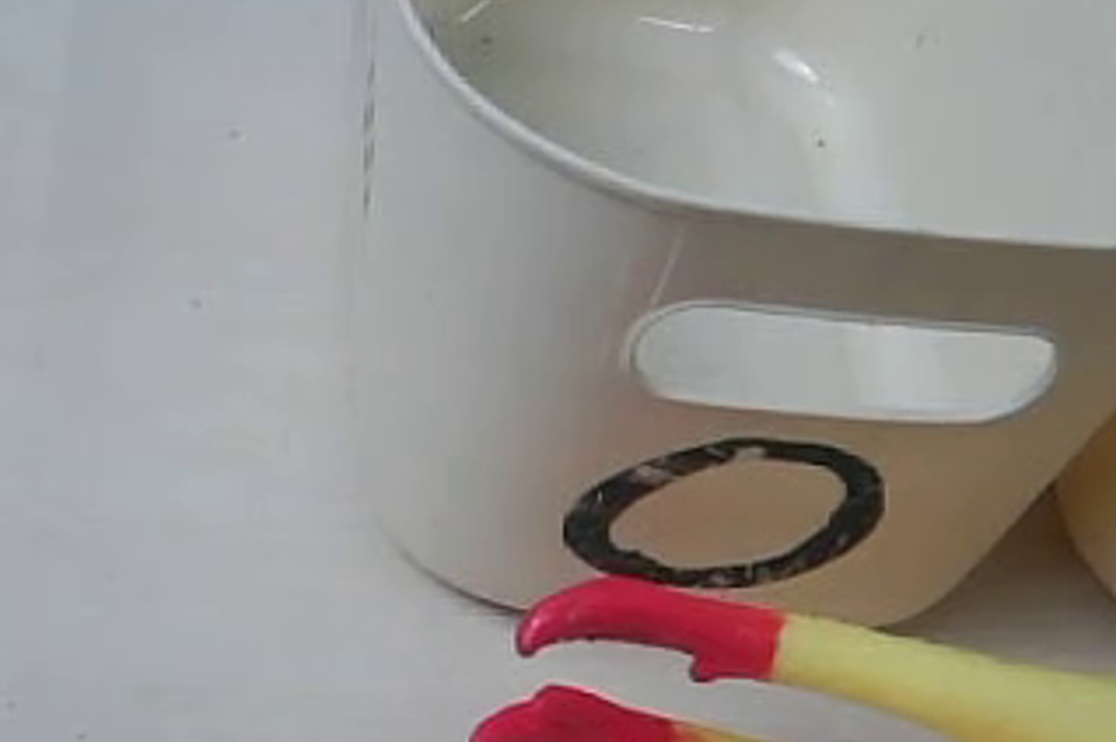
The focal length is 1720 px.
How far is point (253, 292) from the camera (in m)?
0.445
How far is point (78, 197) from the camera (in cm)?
45.4
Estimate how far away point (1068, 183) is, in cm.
40.0
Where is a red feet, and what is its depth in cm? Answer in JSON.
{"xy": [732, 638], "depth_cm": 31.1}
